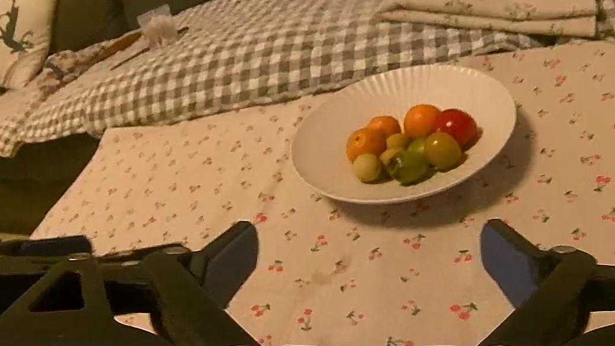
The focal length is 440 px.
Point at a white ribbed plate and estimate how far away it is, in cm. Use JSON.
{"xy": [464, 91], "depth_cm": 44.8}
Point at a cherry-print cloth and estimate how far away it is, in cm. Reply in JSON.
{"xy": [576, 198], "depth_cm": 31.9}
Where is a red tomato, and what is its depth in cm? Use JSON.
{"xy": [458, 125], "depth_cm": 38.0}
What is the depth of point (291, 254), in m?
0.36
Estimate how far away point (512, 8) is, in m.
0.54
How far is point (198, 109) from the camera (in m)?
0.63
